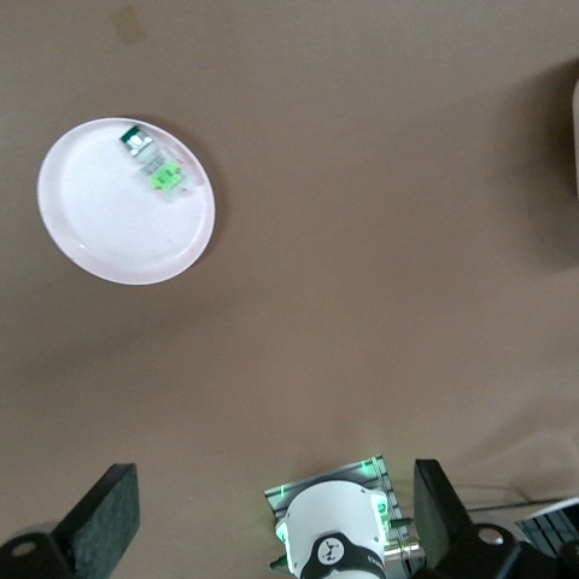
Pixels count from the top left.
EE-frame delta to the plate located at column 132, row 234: 19.3 cm to the left; 9.8 cm up; 38.0 cm forward
